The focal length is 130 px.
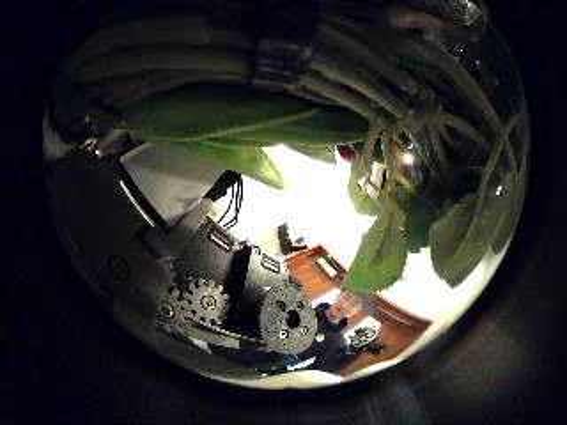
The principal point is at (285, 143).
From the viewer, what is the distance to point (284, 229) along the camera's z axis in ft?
3.097

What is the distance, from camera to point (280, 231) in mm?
932
